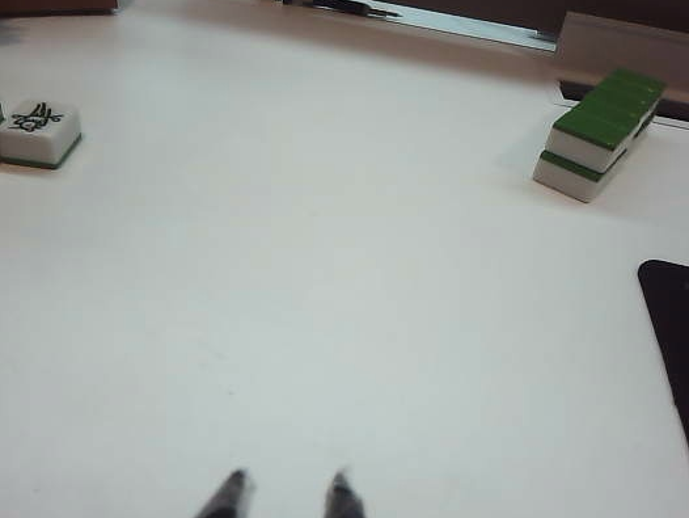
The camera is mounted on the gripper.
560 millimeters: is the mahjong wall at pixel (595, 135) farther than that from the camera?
No
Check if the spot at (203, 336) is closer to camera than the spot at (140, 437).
No
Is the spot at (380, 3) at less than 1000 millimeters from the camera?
Yes
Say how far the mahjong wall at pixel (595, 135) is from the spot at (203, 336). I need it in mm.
288
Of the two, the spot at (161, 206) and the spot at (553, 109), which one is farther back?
spot at (553, 109)
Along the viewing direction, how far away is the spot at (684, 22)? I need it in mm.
618
